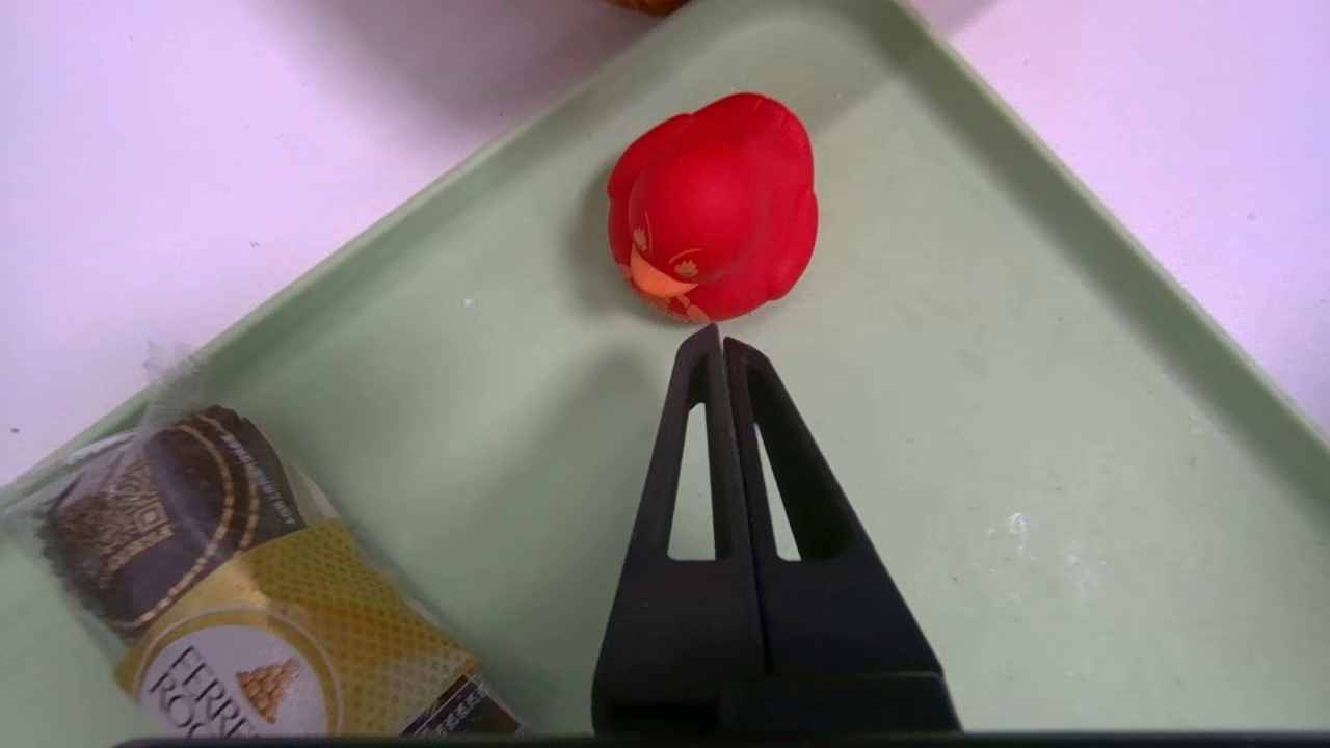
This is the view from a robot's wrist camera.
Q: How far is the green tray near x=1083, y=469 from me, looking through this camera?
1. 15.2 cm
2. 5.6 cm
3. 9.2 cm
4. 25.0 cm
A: 1.
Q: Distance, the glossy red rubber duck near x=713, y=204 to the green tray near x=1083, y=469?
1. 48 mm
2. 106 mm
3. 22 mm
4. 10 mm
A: 2.
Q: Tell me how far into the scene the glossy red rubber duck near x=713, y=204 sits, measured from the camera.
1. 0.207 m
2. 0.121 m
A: 2.
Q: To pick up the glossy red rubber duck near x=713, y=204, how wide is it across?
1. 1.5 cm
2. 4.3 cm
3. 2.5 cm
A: 2.
